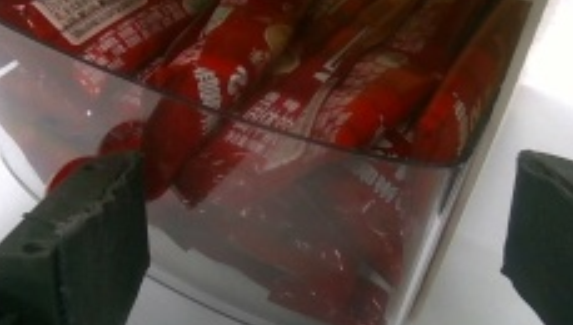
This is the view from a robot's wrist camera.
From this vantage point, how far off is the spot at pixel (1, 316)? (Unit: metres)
Around 0.065 metres.
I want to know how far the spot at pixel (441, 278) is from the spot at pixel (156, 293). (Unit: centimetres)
Around 8.3 centimetres.
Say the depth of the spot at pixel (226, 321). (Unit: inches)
Around 5.9 inches.
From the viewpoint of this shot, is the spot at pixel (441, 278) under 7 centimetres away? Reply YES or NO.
NO.
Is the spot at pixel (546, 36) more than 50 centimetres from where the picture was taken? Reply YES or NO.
NO.
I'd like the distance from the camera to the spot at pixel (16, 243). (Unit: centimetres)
Around 6.5 centimetres.
